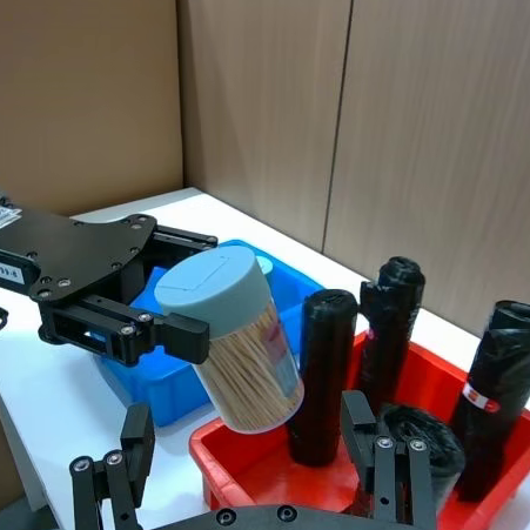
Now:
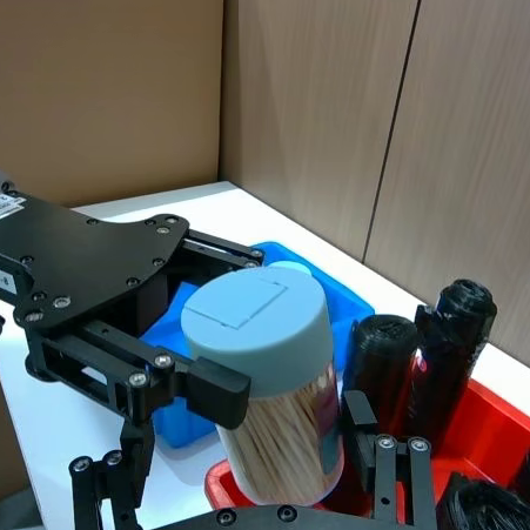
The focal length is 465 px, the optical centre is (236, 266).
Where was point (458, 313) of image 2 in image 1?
[394, 285]
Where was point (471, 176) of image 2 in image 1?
[407, 169]
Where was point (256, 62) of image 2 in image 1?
[211, 75]
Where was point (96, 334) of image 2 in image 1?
[93, 303]
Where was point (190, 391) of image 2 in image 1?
[166, 339]
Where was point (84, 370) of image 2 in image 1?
[85, 333]
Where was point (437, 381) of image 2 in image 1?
[384, 346]
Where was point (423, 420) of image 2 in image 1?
[377, 381]
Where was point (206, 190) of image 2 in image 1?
[174, 197]
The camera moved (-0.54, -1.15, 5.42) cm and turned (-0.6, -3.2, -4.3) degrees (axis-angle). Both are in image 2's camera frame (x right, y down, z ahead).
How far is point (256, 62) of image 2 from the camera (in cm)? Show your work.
Match in image 1: (211, 75)
Lens distortion: small
Corrected for the turn = (211, 75) rotated by (0.6, 3.2, 4.3) degrees = (252, 69)
Parallax in y = 69 - 62 = 7 px, too small to triangulate
Depth by eye ≈ 76.7 cm
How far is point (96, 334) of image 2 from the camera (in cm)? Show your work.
Match in image 1: (93, 303)
Lens distortion: small
Corrected for the turn = (93, 303) rotated by (0.6, 3.2, 4.3) degrees = (119, 288)
Parallax in y = 288 - 334 = -46 px
Pixels from centre = 288 - 266 = 22 px
Depth = (focal length * move down - pixels from centre * move ahead) / parallax = (465 * (-1.15) - 22 * 5.42) / (-46) = (-534.75 - 119.24) / (-46) = -653.99 / (-46) = 14.2 cm
